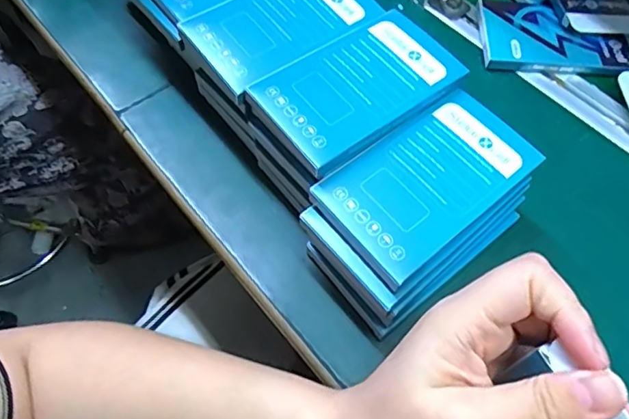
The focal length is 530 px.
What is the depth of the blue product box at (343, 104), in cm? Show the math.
Edges: (278, 140), (430, 36)
Physical size ≈ 12.2 cm
Size in pixels = √((430 - 278)² + (140 - 36)²) = 184 px
Depth = focal length × physical size / size in pixels = 530 × 12.2 / 184 = 35.1 cm
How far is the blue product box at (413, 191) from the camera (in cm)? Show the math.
Edges: (351, 246), (494, 113)
Physical size ≈ 12.0 cm
Size in pixels = √((494 - 351)² + (246 - 113)²) = 195 px
Depth = focal length × physical size / size in pixels = 530 × 12.0 / 195 = 32.6 cm
